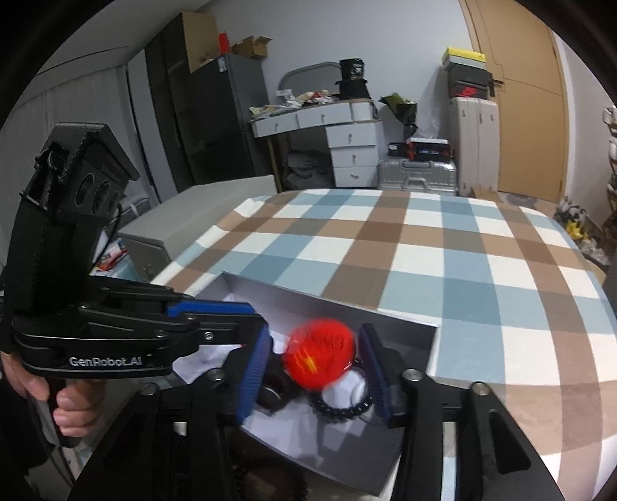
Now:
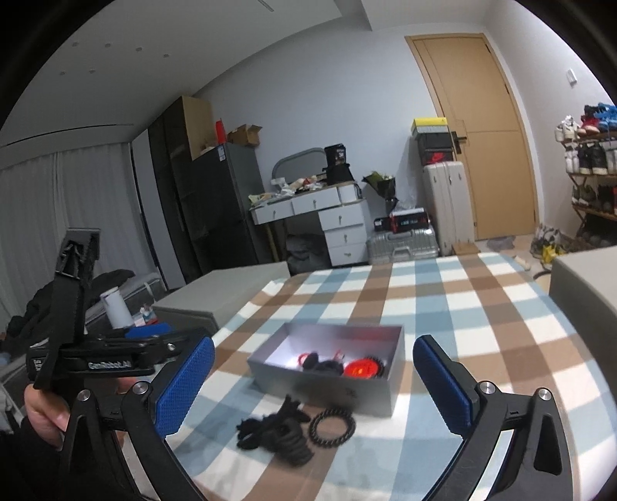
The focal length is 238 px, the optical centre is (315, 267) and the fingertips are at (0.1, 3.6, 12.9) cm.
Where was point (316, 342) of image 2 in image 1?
[274, 309]
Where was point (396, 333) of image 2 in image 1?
[426, 336]
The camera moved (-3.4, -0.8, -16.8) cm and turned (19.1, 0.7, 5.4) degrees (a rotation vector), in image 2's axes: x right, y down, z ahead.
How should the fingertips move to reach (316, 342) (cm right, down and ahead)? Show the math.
Match in image 1: (274, 309)
Lens distortion: small
Corrected for the turn = (274, 309) rotated by (-19.1, -0.7, -5.4) degrees = (274, 404)
Disparity in y = 404 − 342 = 62 px
Pixels from centre = 404 − 267 = 137 px
Depth = (focal length × move down − pixels from centre × move ahead) ÷ disparity = (238 × (-0.8) − 137 × (-16.8)) ÷ 62 = (-190.4 − (-2301.6)) ÷ 62 = 2111.2 ÷ 62 = 34.1 cm
Right of the camera ≈ 0.1 cm
Down from the camera ≈ 11.1 cm
From the fingertips = (right, down, depth) − fingertips = (0.1, 11.1, 34.1) − (0.1, 3.6, 12.9) = (0.0, 7.5, 21.2) cm
Between the fingers? no
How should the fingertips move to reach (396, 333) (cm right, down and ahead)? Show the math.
Match in image 1: (426, 336)
Lens distortion: noticeable, but triangulation still works here
Corrected for the turn = (426, 336) rotated by (-19.1, -0.7, -5.4) degrees = (452, 421)
Disparity in y = 421 − 333 = 88 px
Pixels from centre = 421 − 267 = 154 px
Depth = (focal length × move down − pixels from centre × move ahead) ÷ disparity = (238 × (-0.8) − 154 × (-16.8)) ÷ 88 = (-190.4 − (-2587.2)) ÷ 88 = 2396.8 ÷ 88 = 27.2 cm
Right of the camera ≈ 10.0 cm
Down from the camera ≈ 8.1 cm
From the fingertips = (right, down, depth) − fingertips = (10.0, 8.1, 27.2) − (0.1, 3.6, 12.9) = (9.9, 4.5, 14.3) cm
Between the fingers? no
